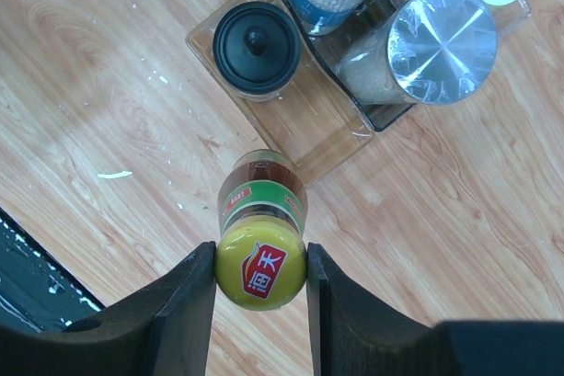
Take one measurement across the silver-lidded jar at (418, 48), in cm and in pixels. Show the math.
Actual size ≈ 6.5 cm
Edges: (393, 16), (459, 100)
Size in pixels = √((459 − 393)² + (100 − 16)²) = 107 px
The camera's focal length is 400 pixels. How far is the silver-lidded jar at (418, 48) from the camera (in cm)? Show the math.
Depth = focal length × actual size / size in pixels = 400 × 6.5 / 107 = 24.3 cm
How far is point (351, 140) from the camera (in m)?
0.401
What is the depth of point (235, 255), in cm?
13.5
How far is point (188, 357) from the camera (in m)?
0.094
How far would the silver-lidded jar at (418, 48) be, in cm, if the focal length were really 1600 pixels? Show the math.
Depth = focal length × actual size / size in pixels = 1600 × 6.5 / 107 = 97.2 cm
